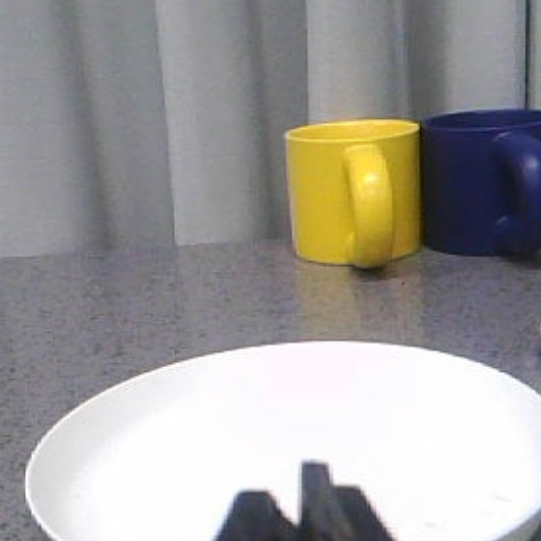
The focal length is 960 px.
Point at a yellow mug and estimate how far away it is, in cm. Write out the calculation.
Location: (351, 169)
Edges: (290, 195), (417, 192)
Size in pixels = √((417 − 290)² + (195 − 192)²) = 127 px
Physical size ≈ 8.2 cm
Distance = focal length × physical size ÷ size in pixels = 960 × 8.2 ÷ 127 = 62.0 cm
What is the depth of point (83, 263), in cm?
67.9
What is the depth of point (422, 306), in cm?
52.6
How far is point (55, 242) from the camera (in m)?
0.71
